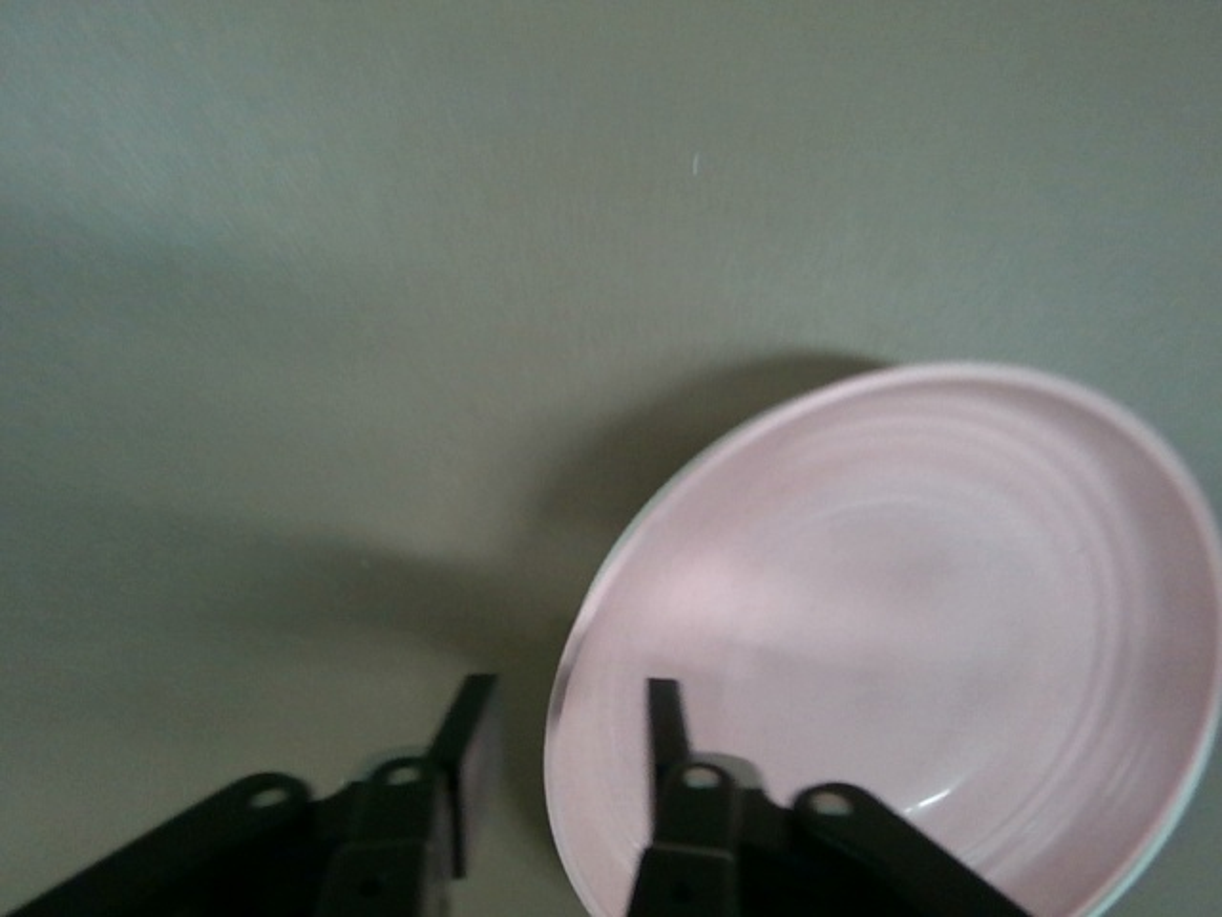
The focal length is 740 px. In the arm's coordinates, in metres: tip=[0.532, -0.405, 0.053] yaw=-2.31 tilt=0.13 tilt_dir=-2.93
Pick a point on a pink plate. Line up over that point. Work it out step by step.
Pink plate: at (930, 587)
Going straight down, the gripper lands at: (566, 701)
Offset right in the picture: about 0.101 m
Offset up in the picture: about 0.019 m
Picture right, in the arm's axes = (cos(yaw), sin(yaw)) = (cos(-2.31), sin(-2.31)) = (-0.674, -0.739)
Picture up, in the arm's axes = (-sin(yaw), cos(yaw)) = (0.739, -0.674)
Move = offset right * picture right + offset up * picture up = 0.101 * (-0.674, -0.739) + 0.019 * (0.739, -0.674) = (-0.054, -0.087) m
Goal = tip + move = (0.532, -0.405) + (-0.054, -0.087) = (0.478, -0.492) m
Length of the move = sqrt((-0.054)^2 + (-0.087)^2) = 0.102 m
Lined up before moving (within 0.02 m)? 0.102 >= 0.02, so no
